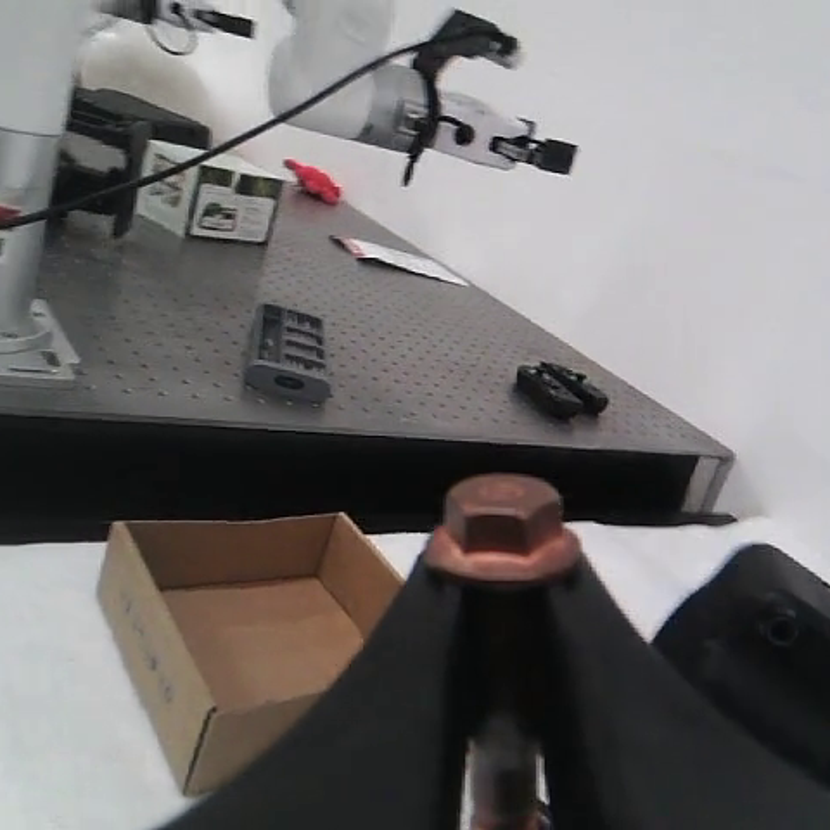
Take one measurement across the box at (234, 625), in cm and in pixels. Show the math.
True span ≈ 15.8 cm
Edge pixels: (126, 674), (384, 558)
Span in the image = √((384 - 126)² + (674 - 558)²) = 283 px
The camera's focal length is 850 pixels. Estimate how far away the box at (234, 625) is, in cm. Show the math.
Distance from the camera = focal length × true span / span in the image = 850 × 15.8 / 283 = 47.5 cm
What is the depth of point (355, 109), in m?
0.749
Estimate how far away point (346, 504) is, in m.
0.714
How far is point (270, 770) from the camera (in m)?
0.068
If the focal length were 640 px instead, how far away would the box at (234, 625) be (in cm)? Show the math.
Distance from the camera = focal length × true span / span in the image = 640 × 15.8 / 283 = 35.7 cm
